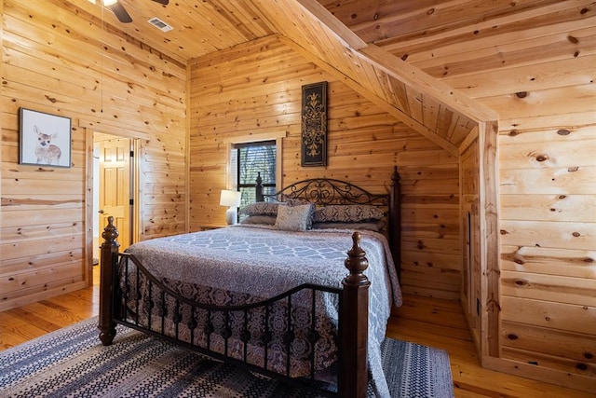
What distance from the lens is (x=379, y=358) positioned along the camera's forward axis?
148 centimetres

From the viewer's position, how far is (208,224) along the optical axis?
4.73 meters

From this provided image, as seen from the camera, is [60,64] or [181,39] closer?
[60,64]

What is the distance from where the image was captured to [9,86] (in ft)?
9.53

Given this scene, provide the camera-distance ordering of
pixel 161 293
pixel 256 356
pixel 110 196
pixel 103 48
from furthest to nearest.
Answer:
pixel 110 196 → pixel 103 48 → pixel 161 293 → pixel 256 356

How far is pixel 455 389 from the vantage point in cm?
170

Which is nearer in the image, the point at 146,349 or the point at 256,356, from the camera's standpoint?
the point at 256,356

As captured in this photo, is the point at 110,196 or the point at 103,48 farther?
the point at 110,196

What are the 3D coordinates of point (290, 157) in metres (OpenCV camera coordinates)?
(-0.11, -0.59, 4.05)

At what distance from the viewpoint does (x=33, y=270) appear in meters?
3.09

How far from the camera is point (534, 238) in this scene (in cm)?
176

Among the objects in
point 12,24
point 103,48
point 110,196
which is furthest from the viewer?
point 110,196

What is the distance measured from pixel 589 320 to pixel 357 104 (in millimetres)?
2871

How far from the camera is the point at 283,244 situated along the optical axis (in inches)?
87.8

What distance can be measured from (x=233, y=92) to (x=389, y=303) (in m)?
3.77

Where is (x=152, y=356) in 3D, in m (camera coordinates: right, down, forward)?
(-1.02, 1.10, 2.01)

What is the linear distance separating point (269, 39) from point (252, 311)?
13.0 ft

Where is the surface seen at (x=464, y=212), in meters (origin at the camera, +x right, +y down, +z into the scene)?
(1.63, 0.13, 2.81)

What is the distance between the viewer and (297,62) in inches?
157

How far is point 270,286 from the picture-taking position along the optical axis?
61.4 inches

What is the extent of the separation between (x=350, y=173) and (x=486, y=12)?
7.23 ft

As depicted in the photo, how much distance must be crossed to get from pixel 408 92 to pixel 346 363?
2077 mm

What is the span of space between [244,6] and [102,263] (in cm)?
326
